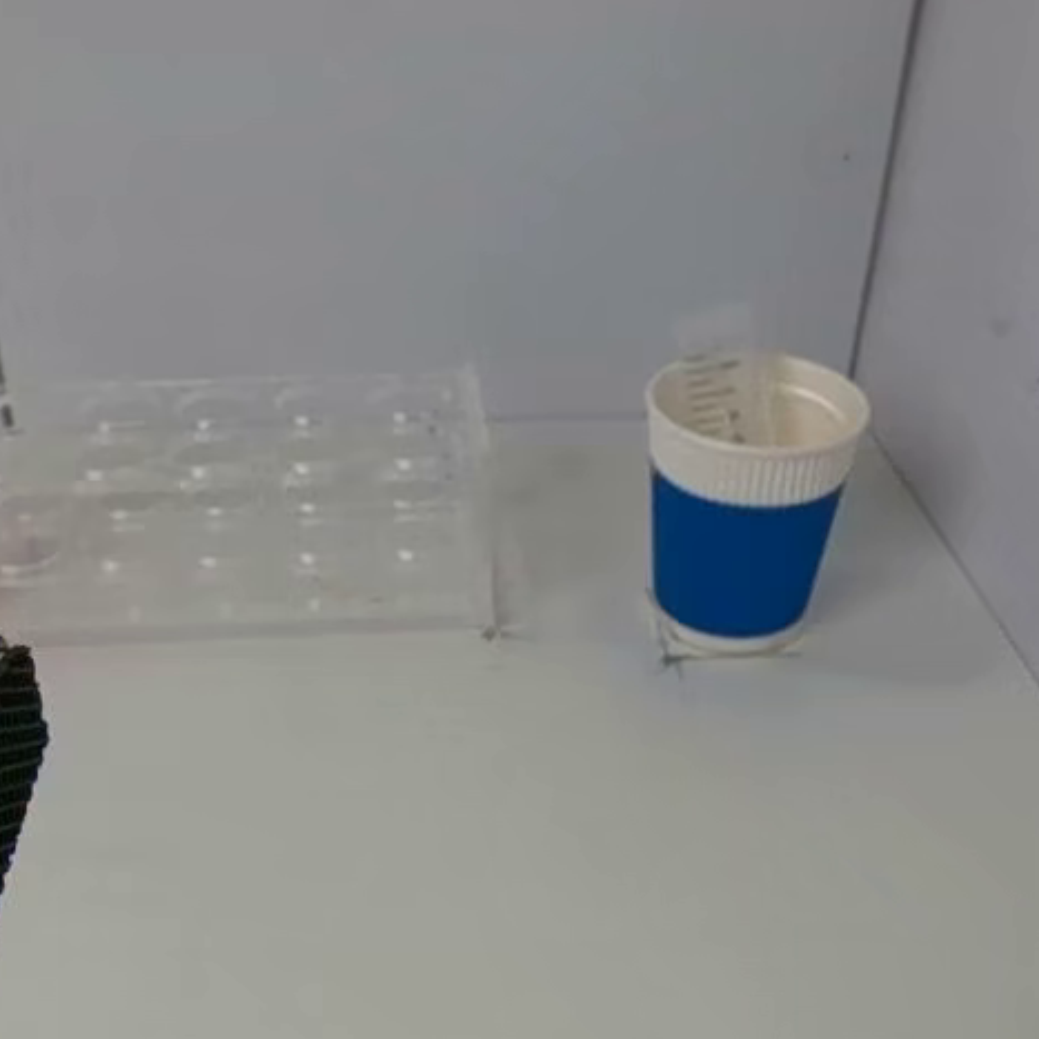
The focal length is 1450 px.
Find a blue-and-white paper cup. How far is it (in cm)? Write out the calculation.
Position in the image: (746, 497)
Endpoints: (652, 506), (837, 502)
Apparent span = √((837 − 652)² + (506 − 502)²) = 185 px
Actual span ≈ 6.3 cm
Distance = focal length × actual span ÷ apparent span = 1450 × 6.3 ÷ 185 = 49.4 cm
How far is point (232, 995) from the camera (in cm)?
41.0
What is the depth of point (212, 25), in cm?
57.0
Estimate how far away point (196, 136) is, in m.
0.596
